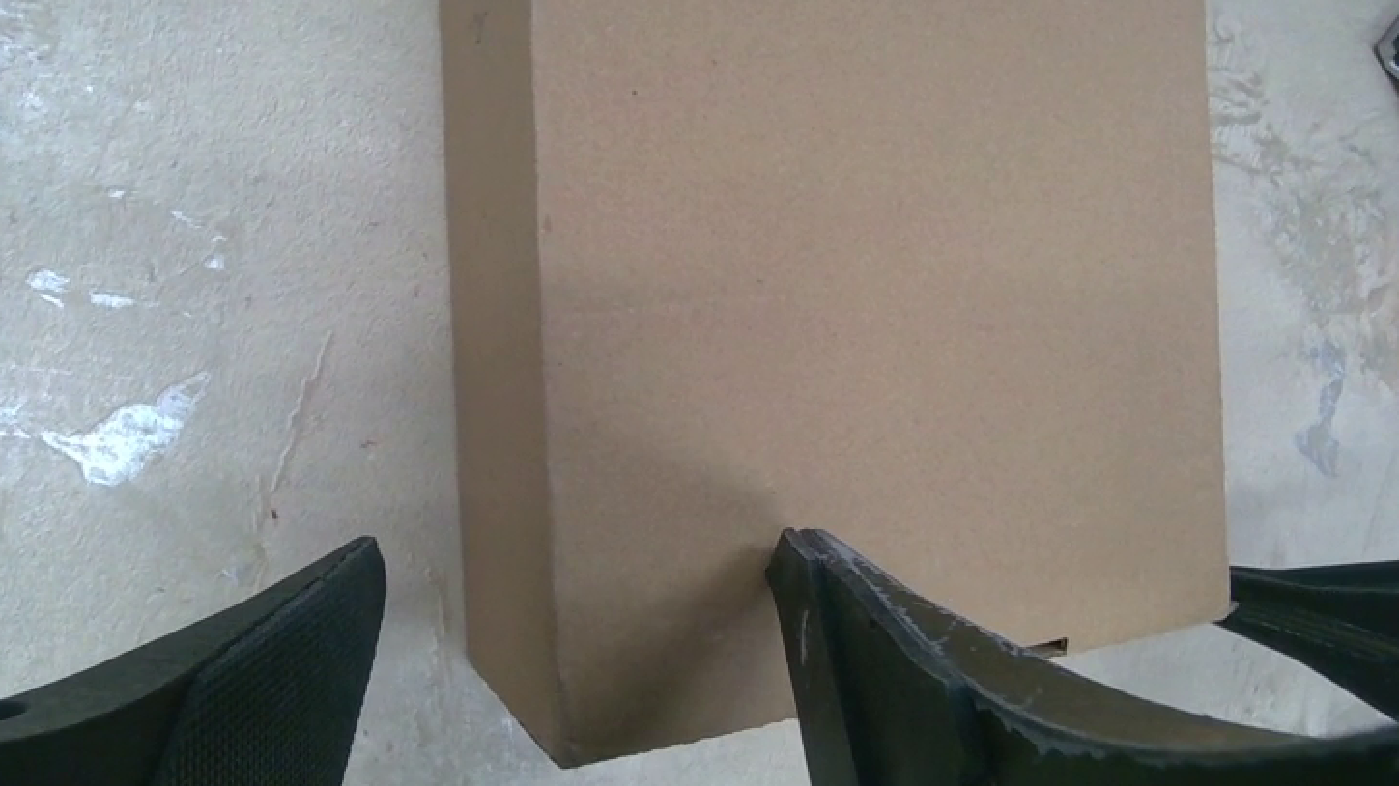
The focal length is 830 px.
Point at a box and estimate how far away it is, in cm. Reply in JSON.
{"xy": [831, 226], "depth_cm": 15.9}
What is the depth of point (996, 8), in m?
0.177
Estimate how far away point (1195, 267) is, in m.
0.205
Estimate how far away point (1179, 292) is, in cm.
20.2
